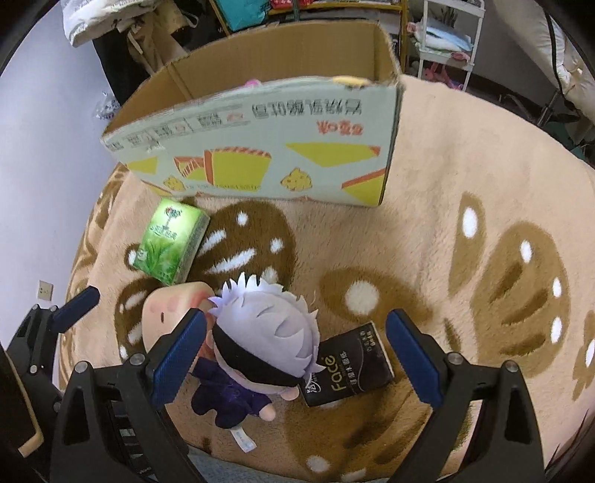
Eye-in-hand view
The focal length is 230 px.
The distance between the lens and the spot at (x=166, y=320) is 14.4 cm.
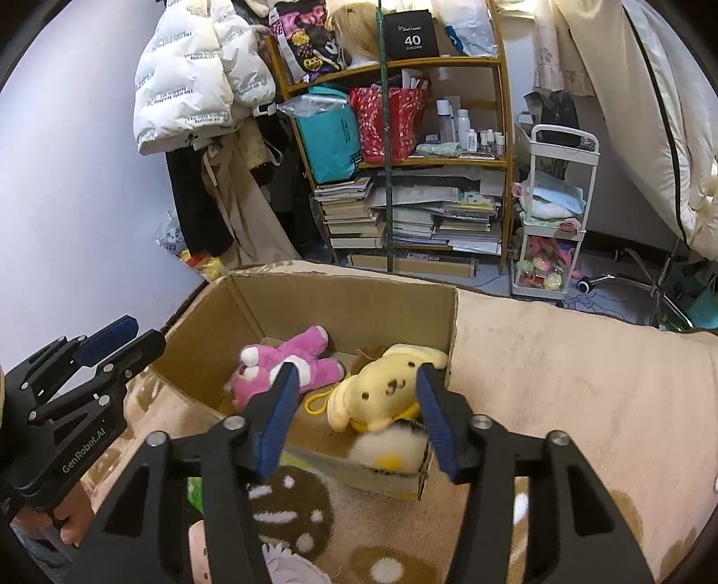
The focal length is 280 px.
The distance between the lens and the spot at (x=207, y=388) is 26.6 cm.
